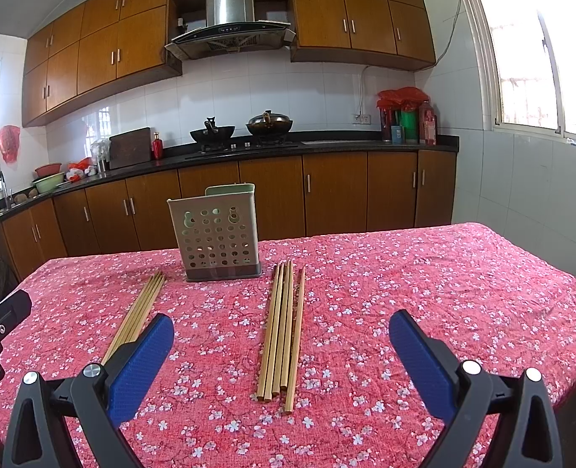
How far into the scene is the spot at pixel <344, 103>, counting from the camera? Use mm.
1925 millimeters
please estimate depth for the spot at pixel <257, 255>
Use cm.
41.0 centimeters
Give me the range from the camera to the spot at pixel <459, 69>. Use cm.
126.1 centimeters
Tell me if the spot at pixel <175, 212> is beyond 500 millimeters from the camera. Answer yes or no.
No
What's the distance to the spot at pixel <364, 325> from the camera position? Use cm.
29.1 centimeters
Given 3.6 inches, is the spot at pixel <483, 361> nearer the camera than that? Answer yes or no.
No
